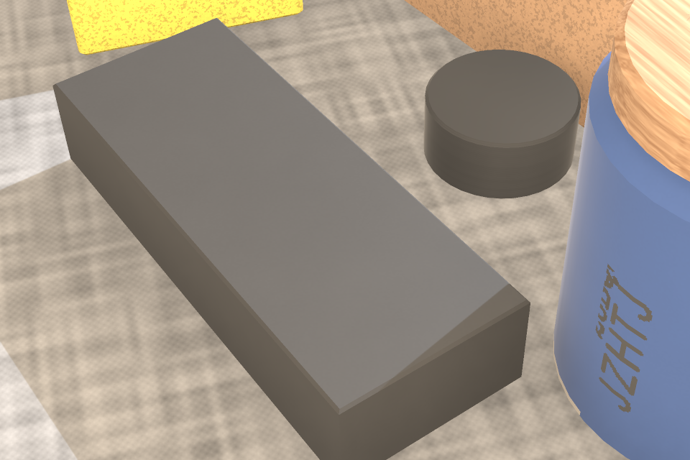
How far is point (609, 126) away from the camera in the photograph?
0.893 ft

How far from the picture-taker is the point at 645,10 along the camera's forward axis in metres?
0.273

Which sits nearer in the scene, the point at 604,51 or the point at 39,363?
the point at 39,363

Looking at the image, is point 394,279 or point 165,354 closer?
point 394,279

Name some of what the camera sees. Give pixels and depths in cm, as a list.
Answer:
- cylinder (501, 123): 38.4 cm

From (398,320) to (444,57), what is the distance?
0.161 meters

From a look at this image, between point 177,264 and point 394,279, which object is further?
point 177,264

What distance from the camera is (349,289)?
1.060 ft

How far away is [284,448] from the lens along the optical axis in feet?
1.074

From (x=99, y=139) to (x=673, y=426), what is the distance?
18.7 cm

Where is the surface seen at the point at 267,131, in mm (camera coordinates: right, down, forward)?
(-24, -30, 370)

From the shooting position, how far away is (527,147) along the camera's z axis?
0.378 metres

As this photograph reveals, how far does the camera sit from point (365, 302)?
320 millimetres

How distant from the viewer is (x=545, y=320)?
357 mm

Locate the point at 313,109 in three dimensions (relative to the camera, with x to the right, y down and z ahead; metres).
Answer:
(-0.010, -0.037, 0.377)

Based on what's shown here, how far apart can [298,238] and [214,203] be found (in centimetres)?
2.9

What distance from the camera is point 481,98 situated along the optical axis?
39.3 centimetres

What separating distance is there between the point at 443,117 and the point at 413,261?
0.241 feet
